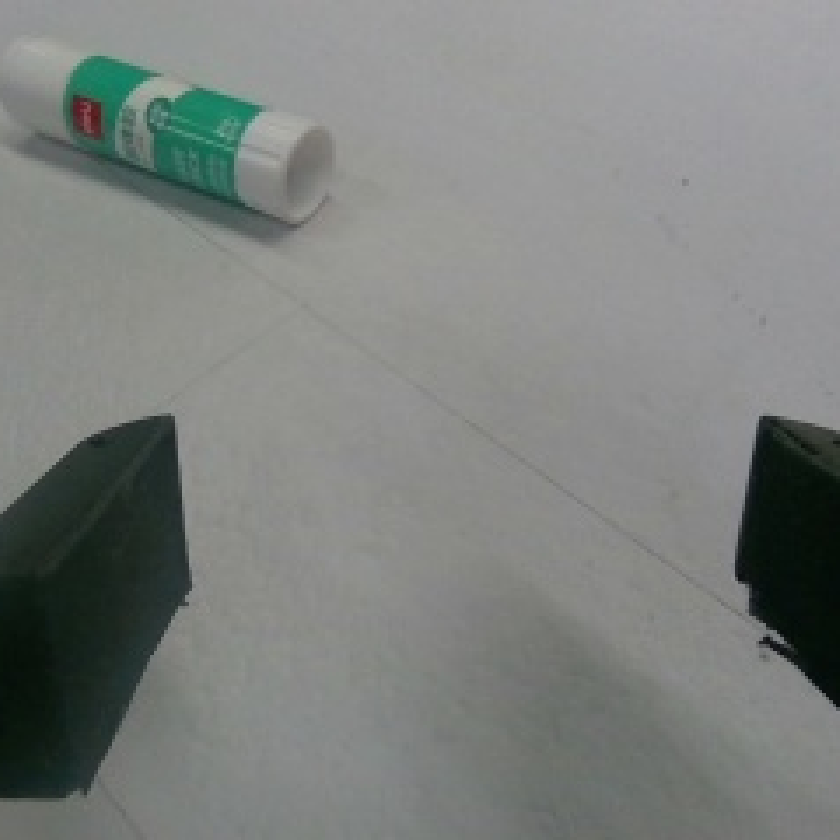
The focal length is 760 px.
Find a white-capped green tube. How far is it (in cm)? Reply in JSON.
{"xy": [239, 148], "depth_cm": 18.5}
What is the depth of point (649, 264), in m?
0.192
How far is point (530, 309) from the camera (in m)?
0.181
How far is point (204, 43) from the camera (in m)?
0.261
